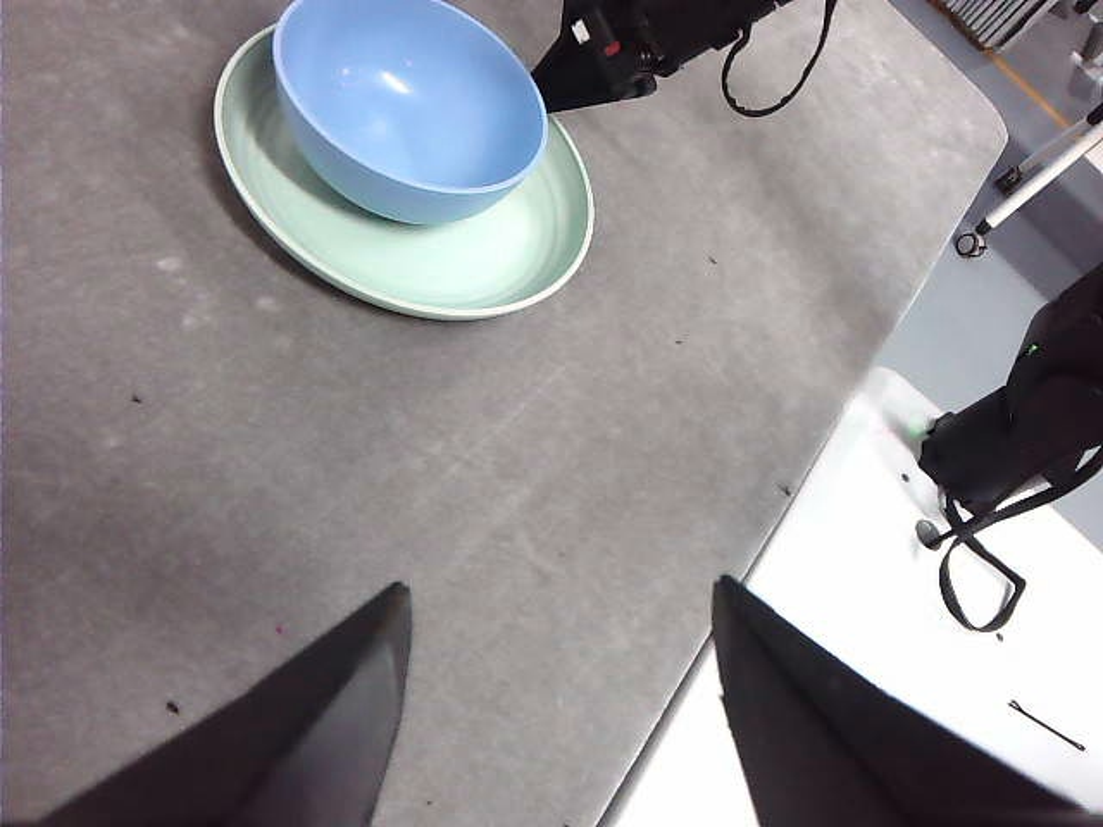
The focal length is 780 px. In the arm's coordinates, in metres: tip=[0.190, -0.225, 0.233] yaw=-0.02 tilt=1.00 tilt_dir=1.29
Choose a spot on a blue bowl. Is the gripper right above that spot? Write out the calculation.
Blue bowl: pixel (411, 107)
Spot straight below the gripper: (357, 795)
Gap right in the picture ≈ -0.023 m (as if seen from straight overhead; perspective puts the point's pixel right of the landing spot)
Gap up in the picture ≈ 0.351 m
Picture right, in the arm's axes = (cos(yaw), sin(yaw)) = (cos(-0.02), sin(-0.02)) = (1.000, -0.020)
Picture up, in the arm's axes = (-sin(yaw), cos(yaw)) = (0.020, 1.000)
Move = gap right × picture right + gap up × picture up = -0.023 × (1.000, -0.020) + 0.351 × (0.020, 1.000) = (-0.016, 0.351) m
New position = tip + move = (0.190, -0.225) + (-0.016, 0.351) = (0.174, 0.126) m
Distance to move = √((-0.016)² + 0.351²) = 0.351 m
Lined up (within 0.02 m)? 0.351 ≥ 0.02, so no
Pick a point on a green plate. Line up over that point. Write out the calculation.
Green plate: pixel (485, 266)
Spot straight below the gripper: (357, 795)
Gap right in the picture ≈ 0.030 m
Gap up in the picture ≈ 0.259 m
Picture right, in the arm's axes = (cos(yaw), sin(yaw)) = (cos(-0.02), sin(-0.02)) = (1.000, -0.020)
Picture up, in the arm's axes = (-sin(yaw), cos(yaw)) = (0.020, 1.000)
Move = gap right × picture right + gap up × picture up = 0.030 × (1.000, -0.020) + 0.259 × (0.020, 1.000) = (0.035, 0.258) m
New position = tip + move = (0.190, -0.225) + (0.035, 0.258) = (0.225, 0.033) m
Distance to move = √(0.035² + 0.258²) = 0.260 m
Lined up before the move (within 0.02 m)? 0.260 ≥ 0.02, so no
